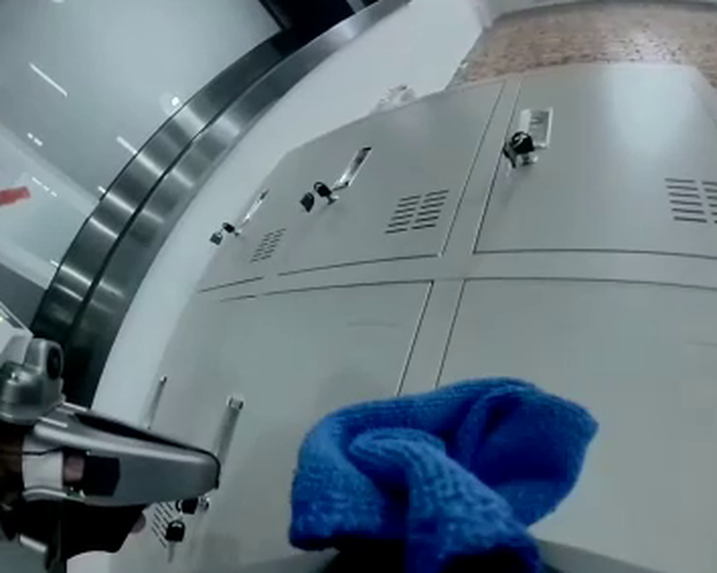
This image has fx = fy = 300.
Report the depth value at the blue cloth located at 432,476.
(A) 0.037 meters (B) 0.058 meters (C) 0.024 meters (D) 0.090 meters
(B) 0.058 meters
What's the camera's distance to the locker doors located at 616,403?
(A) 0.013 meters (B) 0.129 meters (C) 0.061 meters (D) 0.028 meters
(B) 0.129 meters
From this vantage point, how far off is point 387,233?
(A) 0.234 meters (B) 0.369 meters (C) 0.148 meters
(B) 0.369 meters
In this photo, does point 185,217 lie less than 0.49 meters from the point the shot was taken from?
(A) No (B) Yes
(A) No
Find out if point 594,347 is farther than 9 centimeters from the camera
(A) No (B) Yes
(B) Yes
